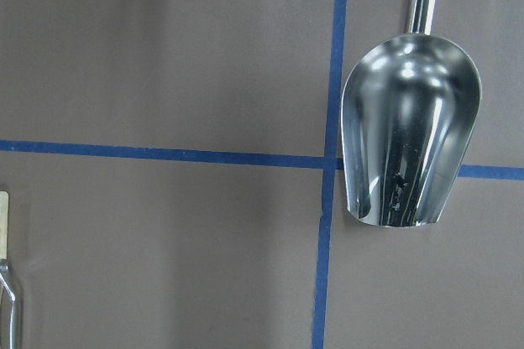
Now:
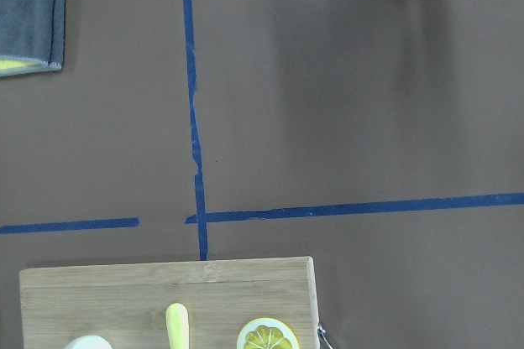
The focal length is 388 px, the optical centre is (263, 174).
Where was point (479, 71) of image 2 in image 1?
[186, 24]
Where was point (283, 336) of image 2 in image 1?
out of view
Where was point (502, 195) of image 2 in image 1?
[188, 151]
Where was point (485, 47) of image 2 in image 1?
[195, 0]
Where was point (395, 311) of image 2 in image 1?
[78, 255]
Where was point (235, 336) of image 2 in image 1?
out of view
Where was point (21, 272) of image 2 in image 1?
out of view
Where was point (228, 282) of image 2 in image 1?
out of view
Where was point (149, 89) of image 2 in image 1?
out of view
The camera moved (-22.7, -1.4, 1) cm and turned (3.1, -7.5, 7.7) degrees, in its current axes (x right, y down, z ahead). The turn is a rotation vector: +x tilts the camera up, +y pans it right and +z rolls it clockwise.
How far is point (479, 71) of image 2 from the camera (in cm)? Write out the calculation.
Match in image 1: (186, 24)
Lens distortion: small
With the camera's turn undone = (186, 24) rotated by (-3.1, 7.5, -7.7) degrees = (221, 58)
Disparity in x = 221 - 479 = -258 px
Pixels from centre = 221 - 263 = -42 px
Depth = (focal length * move right - pixels from centre * move ahead) / disparity = (388 * (-22.7) - (-42) * 1) / (-258) = (-8807.6 - (-42)) / (-258) = -8765.6 / (-258) = 34.0 cm
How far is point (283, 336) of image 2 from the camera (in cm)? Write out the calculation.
Match in image 1: out of view, so can't triangulate
Depth ≈ 35.5 cm
